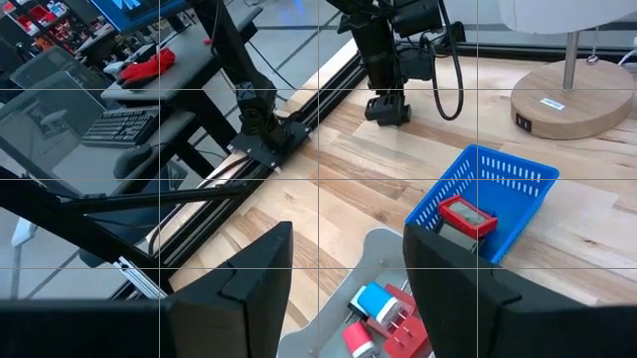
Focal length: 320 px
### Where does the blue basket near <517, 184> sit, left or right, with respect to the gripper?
right

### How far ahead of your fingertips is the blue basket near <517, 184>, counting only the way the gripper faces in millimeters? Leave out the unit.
298

